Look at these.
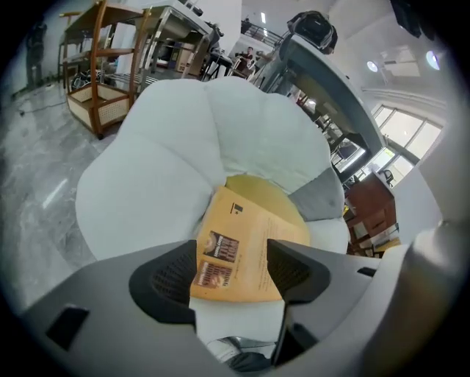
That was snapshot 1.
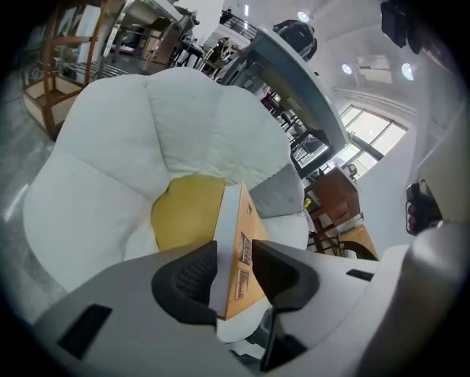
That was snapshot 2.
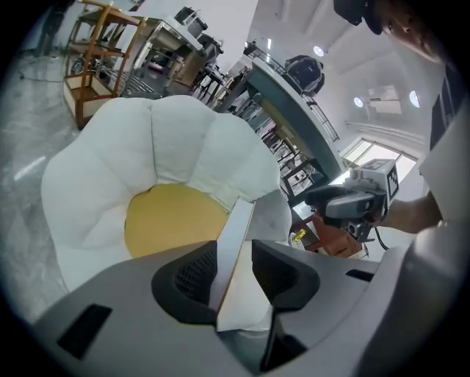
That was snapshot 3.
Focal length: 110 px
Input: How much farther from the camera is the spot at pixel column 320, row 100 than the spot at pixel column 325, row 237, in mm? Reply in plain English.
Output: 3056 millimeters.
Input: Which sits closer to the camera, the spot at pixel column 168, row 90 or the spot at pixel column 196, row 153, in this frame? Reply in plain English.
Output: Going with the spot at pixel column 196, row 153.
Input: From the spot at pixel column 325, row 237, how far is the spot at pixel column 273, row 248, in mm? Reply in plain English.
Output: Around 1188 millimeters, point to point.
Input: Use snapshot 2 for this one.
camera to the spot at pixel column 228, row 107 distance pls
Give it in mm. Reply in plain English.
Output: The depth is 343 millimeters.
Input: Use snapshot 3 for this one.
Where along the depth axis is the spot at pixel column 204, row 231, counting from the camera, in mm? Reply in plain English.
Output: The camera is 339 millimeters from the spot at pixel column 204, row 231.
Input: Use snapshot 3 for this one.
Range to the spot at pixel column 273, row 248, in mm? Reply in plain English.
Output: 78 millimeters.
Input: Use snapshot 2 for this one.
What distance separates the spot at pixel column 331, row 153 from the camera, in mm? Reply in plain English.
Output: It's roughly 510 millimeters from the lens.
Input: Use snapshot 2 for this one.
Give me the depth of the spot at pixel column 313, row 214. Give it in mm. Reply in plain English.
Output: Its depth is about 995 millimeters.
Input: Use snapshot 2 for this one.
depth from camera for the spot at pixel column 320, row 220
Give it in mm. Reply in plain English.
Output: I'd estimate 1391 millimeters.
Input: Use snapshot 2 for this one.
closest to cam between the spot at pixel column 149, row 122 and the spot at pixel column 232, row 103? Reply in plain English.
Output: The spot at pixel column 149, row 122, by the look of it.
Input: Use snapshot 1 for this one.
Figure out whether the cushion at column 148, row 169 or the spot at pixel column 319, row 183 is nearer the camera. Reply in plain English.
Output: It's the cushion at column 148, row 169.
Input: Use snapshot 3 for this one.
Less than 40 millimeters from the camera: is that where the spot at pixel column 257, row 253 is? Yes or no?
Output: No
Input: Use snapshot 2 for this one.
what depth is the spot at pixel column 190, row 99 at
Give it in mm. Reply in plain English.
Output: The spot at pixel column 190, row 99 sits about 251 millimeters away.
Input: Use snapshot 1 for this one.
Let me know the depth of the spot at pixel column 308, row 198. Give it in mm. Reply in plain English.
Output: I'd estimate 442 millimeters.
